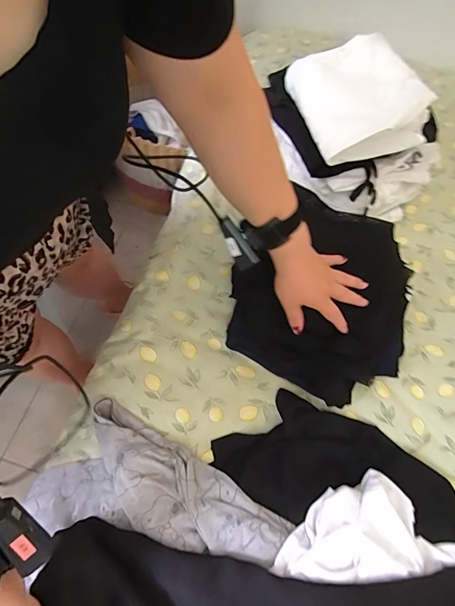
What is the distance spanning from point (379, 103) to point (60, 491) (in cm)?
74.2

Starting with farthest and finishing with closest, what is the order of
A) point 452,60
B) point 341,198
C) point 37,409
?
point 452,60
point 37,409
point 341,198

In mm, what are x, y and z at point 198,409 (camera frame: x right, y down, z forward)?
(-43, 159, 568)

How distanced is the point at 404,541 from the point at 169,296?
0.47 m

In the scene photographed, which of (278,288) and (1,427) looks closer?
(278,288)

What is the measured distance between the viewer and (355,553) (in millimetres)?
448

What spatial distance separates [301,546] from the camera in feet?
1.50

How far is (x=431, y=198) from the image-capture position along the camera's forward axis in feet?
2.48

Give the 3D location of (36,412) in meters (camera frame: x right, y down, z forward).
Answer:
(-0.521, 0.298, 1.039)

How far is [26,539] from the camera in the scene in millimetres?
354

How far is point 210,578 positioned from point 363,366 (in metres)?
0.33

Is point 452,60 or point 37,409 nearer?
point 37,409

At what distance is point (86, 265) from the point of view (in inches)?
32.57

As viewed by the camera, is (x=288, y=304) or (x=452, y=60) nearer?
(x=288, y=304)

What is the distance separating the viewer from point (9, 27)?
0.19 meters

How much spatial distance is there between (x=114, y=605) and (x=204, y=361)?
316 millimetres

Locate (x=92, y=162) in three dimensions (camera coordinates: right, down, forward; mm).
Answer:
(-110, -115, 312)

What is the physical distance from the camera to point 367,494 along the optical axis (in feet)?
1.62

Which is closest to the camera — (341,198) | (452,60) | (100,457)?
(100,457)

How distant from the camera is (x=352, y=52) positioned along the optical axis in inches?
26.08

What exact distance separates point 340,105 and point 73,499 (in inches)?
27.94

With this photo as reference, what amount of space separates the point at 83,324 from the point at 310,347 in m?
0.89

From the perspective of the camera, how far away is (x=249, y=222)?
45.5 centimetres
